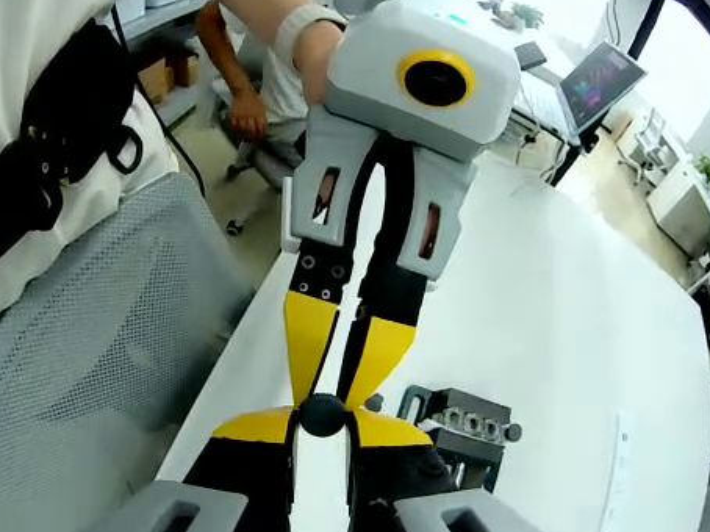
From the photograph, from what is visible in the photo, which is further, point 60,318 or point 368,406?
point 368,406

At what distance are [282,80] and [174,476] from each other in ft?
2.855

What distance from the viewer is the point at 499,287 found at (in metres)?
0.433

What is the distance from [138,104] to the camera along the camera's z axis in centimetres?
20.2

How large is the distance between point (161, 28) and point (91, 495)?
1990 mm

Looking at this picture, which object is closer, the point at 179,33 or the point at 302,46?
the point at 302,46

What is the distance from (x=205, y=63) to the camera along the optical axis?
32.47 inches

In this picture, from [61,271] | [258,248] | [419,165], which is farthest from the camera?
[258,248]

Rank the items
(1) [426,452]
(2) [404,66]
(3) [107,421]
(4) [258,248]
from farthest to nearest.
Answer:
(4) [258,248] > (3) [107,421] > (2) [404,66] > (1) [426,452]

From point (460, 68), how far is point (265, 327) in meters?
0.299

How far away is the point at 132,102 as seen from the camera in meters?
0.189

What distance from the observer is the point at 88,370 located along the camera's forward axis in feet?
0.694

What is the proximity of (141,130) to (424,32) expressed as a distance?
0.744 ft

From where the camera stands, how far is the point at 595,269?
515mm

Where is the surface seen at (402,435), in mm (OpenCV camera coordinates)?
(15, 49, 87)

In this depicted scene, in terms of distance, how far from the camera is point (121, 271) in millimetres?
221

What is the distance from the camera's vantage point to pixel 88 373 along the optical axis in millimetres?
212

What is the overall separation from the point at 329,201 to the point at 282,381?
0.229m

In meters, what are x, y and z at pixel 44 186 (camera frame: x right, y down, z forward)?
(-0.159, -0.040, 0.112)

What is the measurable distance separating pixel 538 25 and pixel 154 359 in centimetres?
332.3

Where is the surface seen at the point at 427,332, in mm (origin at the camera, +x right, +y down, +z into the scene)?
(84, 76, 371)

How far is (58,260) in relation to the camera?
0.549 ft
